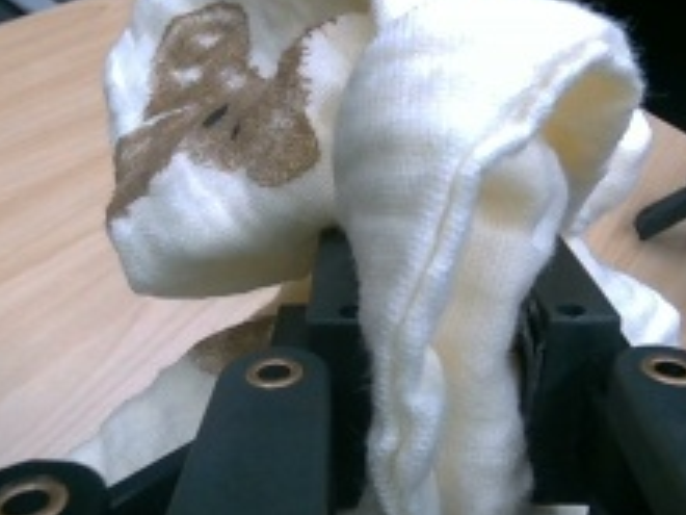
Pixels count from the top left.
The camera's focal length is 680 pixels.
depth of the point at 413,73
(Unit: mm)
80 mm
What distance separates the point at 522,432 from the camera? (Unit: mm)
84 mm
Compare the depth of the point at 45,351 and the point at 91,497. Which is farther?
the point at 45,351
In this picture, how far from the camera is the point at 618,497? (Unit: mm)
73 mm
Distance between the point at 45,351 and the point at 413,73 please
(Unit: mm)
287 mm
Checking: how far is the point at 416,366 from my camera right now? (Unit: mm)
78 mm
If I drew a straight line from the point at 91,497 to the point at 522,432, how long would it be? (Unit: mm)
50 mm
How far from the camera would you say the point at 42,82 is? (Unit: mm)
444 mm
